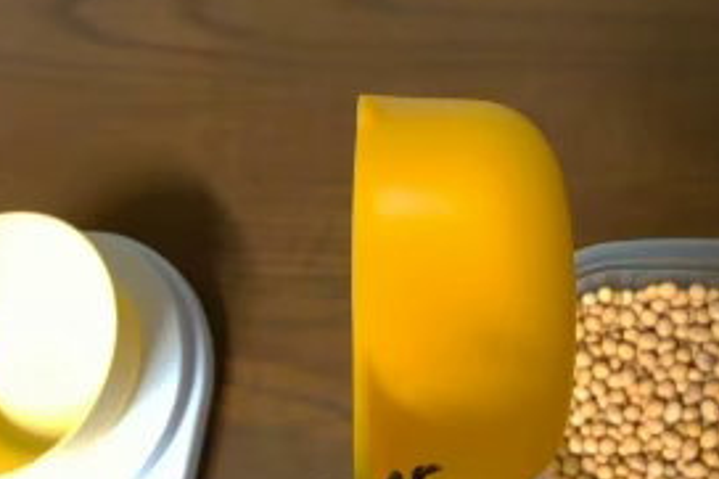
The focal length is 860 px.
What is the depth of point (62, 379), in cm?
40.1
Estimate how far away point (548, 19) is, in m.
0.449
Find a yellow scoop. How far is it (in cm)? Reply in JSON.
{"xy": [461, 205], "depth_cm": 10.8}
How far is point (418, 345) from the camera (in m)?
0.105
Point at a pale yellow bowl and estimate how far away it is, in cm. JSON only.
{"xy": [9, 358], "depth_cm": 41.1}
